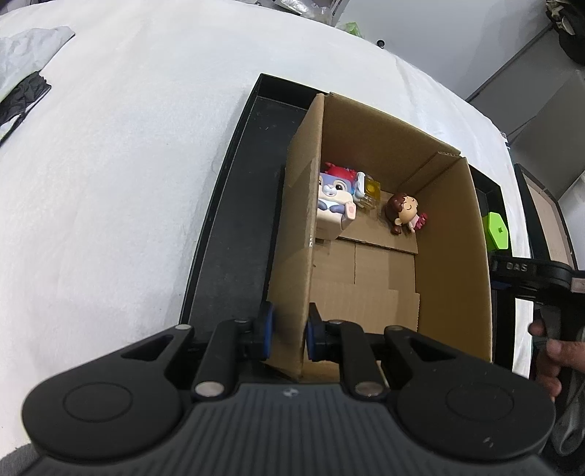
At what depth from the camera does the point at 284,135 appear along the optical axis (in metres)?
0.286

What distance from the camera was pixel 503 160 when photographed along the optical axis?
448 mm

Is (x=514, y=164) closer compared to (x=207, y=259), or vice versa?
(x=207, y=259)

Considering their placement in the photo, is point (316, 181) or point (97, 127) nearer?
point (316, 181)

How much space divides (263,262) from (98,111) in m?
0.263

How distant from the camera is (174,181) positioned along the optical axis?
23.3 cm

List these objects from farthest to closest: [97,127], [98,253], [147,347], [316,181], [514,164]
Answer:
[514,164] → [97,127] → [98,253] → [316,181] → [147,347]

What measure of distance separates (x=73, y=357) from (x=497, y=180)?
67.8cm

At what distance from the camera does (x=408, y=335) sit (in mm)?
84

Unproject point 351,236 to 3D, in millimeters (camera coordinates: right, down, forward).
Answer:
(57, -7, 249)

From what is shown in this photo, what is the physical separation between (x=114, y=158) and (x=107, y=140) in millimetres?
29

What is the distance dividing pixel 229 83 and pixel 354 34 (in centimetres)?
118.2

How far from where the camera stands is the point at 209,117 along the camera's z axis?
0.875ft

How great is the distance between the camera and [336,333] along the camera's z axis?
97mm

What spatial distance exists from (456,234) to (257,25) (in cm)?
44.1

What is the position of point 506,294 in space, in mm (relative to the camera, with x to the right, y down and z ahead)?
(329, 76, 314)

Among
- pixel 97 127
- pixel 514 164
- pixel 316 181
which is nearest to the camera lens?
pixel 316 181

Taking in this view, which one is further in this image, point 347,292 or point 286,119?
point 286,119

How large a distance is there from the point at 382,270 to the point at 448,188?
103mm

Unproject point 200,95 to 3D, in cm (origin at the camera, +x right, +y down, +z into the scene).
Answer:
(-10.4, -17.5, 27.5)

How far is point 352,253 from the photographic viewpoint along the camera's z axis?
0.816 ft

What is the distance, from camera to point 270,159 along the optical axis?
10.59 inches

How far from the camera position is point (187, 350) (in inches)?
3.14
